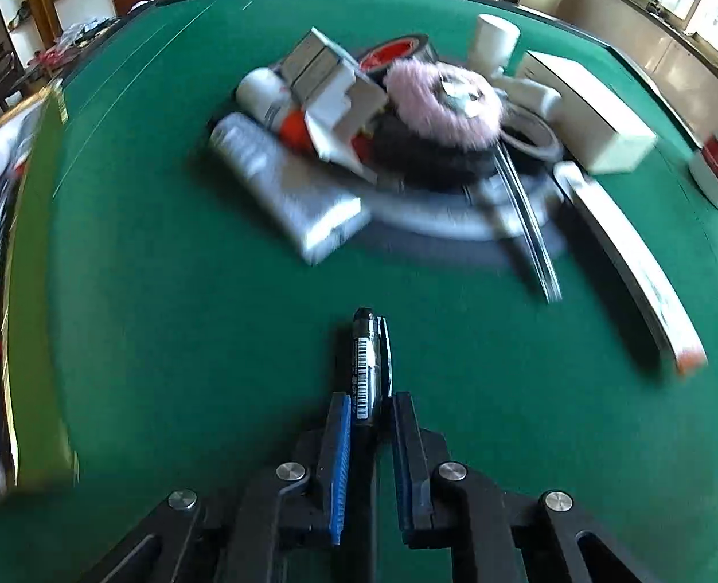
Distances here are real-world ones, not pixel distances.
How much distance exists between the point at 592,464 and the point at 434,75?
188 millimetres

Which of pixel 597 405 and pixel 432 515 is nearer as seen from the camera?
pixel 432 515

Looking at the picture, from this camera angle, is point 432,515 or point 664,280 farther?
point 664,280

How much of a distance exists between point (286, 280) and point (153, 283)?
0.06m

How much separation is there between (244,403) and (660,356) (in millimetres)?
209

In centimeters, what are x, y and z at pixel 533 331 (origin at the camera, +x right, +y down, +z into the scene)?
(7.7, 1.7, 14.1)

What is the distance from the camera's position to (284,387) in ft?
0.41

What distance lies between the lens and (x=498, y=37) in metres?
0.19

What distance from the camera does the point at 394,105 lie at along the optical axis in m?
0.15

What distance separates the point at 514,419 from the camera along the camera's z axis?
12.4cm

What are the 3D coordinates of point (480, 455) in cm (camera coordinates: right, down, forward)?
(4.6, 6.1, 11.7)

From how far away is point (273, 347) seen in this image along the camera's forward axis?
0.13m

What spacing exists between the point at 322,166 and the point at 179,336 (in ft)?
0.34

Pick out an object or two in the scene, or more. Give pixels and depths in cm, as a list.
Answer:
- silver tube (288, 189): 15.7 cm
- pink fuzzy disc (443, 100): 13.8 cm
- black pen (368, 364): 12.2 cm
- green table (164, 301): 13.8 cm
- long toothpaste box (632, 266): 14.6 cm
- round turntable (440, 226): 16.2 cm

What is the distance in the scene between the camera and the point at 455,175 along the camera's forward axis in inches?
6.52

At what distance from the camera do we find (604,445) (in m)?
0.12

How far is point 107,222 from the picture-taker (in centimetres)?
15.7
